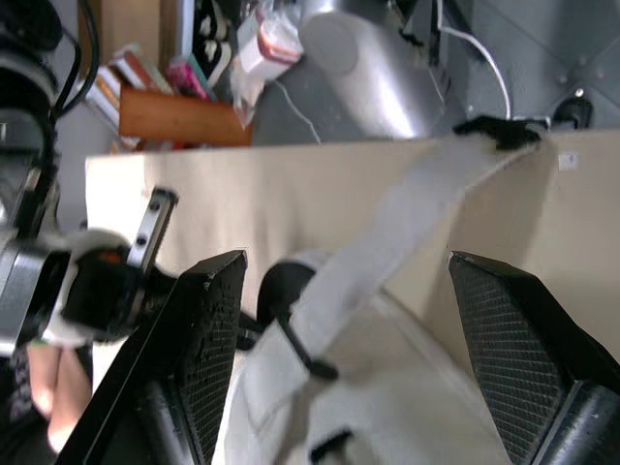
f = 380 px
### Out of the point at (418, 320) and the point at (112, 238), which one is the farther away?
the point at (112, 238)

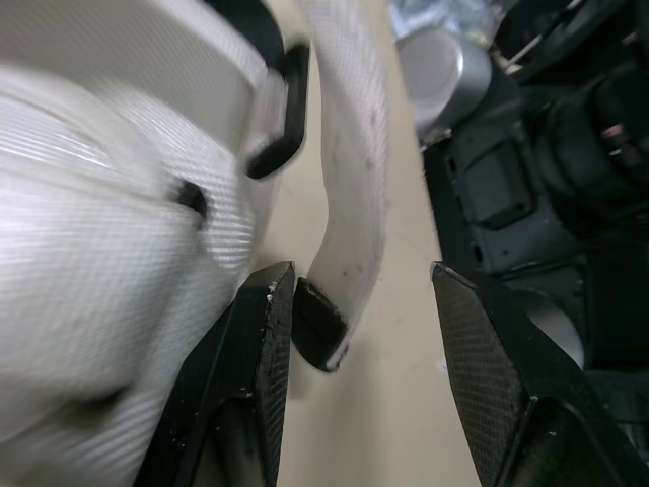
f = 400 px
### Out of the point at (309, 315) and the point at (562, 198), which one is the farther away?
the point at (562, 198)

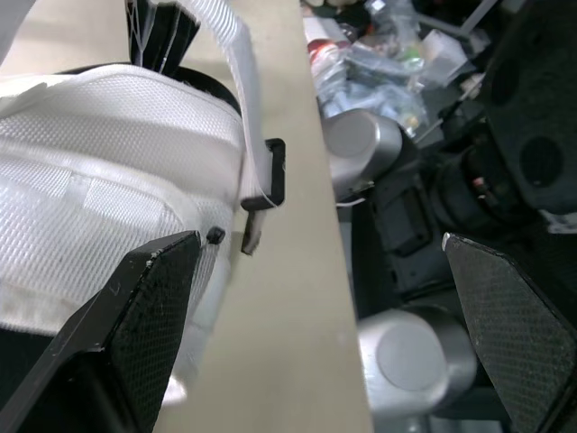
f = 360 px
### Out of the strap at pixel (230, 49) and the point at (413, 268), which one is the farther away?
the point at (413, 268)

